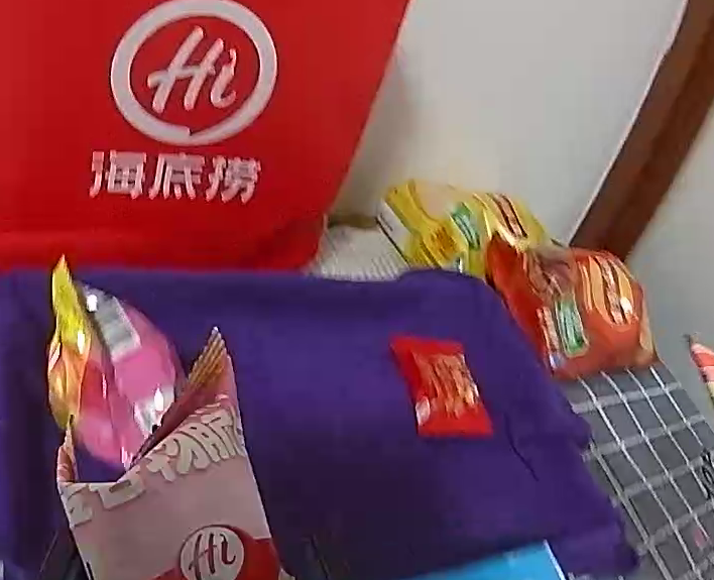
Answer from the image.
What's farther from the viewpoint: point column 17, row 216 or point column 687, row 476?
Point column 687, row 476
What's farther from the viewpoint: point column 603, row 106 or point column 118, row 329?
Point column 603, row 106
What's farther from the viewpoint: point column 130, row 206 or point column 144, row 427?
Point column 130, row 206
